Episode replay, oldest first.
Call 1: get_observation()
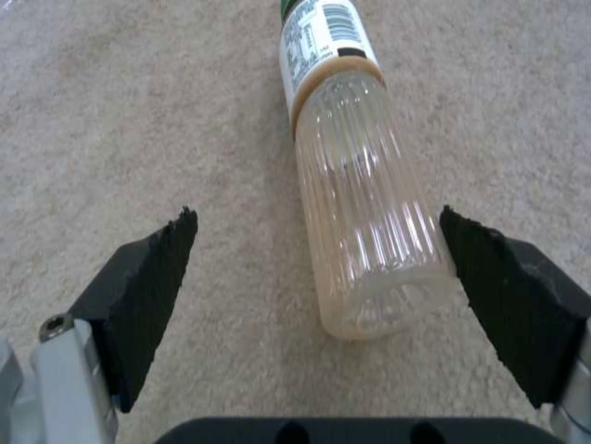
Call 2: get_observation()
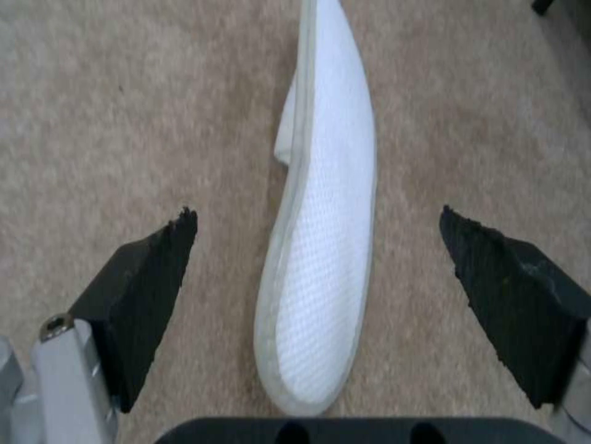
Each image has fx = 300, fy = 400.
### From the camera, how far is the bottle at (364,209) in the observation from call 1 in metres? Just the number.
0.116

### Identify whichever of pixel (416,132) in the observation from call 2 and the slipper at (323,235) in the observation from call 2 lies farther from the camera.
pixel (416,132) in the observation from call 2

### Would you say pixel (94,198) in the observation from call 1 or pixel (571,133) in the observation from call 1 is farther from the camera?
pixel (94,198) in the observation from call 1

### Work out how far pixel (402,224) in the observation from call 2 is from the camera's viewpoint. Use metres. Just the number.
0.257

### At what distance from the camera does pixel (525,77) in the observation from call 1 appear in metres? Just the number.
0.184

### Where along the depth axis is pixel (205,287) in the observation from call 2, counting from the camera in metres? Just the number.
0.185

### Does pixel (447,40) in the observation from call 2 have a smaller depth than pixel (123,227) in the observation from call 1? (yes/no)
no

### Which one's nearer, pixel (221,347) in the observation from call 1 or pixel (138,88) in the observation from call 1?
pixel (221,347) in the observation from call 1

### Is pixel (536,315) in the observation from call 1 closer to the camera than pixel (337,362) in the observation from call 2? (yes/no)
yes

